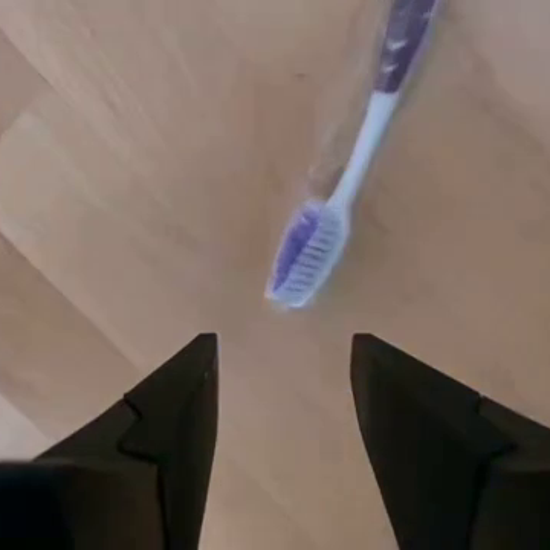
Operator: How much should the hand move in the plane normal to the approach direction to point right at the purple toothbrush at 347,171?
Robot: Move 0.8 inches right and 1.3 inches up.
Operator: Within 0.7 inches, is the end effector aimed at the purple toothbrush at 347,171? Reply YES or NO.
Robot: NO.
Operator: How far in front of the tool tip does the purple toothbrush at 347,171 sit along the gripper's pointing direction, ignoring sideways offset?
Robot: Roughly 2.0 inches ahead of the tips.
